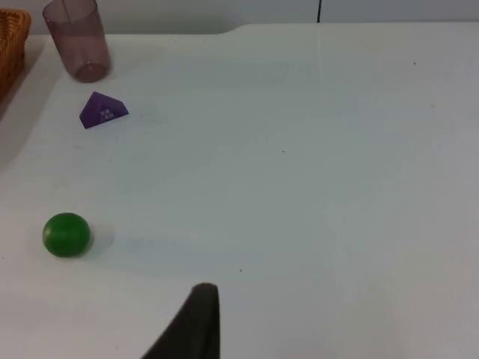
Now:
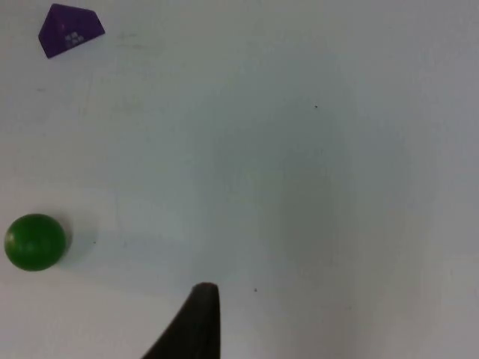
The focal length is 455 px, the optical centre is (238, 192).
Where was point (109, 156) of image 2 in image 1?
[127, 186]
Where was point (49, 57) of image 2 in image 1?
[86, 128]
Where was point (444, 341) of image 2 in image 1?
[398, 303]
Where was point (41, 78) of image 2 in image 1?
[79, 140]
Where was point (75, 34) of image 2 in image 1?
[107, 110]
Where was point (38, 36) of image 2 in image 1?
[79, 116]
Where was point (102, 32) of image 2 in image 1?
[127, 113]
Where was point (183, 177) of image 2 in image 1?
[184, 198]
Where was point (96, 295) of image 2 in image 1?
[110, 279]
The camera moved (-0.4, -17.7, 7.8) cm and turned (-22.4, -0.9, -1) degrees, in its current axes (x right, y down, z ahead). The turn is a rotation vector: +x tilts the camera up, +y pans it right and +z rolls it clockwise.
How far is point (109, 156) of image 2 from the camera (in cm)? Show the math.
In image 1: (127, 186)
Lens distortion: small
Corrected for the turn = (127, 186) rotated by (22.4, 0.9, 1) degrees = (127, -4)
Disparity in y = -4 - 156 = -160 px
Pixels from centre = -4 - 192 = -196 px
Depth = (focal length * move down - pixels from centre * move ahead) / disparity = (455 * (-17.7) - (-196) * 7.8) / (-160) = (-8053.5 - (-1528.8)) / (-160) = -6524.7 / (-160) = 40.8 cm
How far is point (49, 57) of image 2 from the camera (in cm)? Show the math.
In image 1: (86, 128)
Lens distortion: small
Corrected for the turn = (86, 128) rotated by (22.4, 0.9, 1) degrees = (75, -77)
Disparity in y = -77 - 57 = -134 px
Pixels from centre = -77 - 192 = -269 px
Depth = (focal length * move down - pixels from centre * move ahead) / disparity = (455 * (-17.7) - (-269) * 7.8) / (-134) = (-8053.5 - (-2098.2)) / (-134) = -5955.3 / (-134) = 44.4 cm
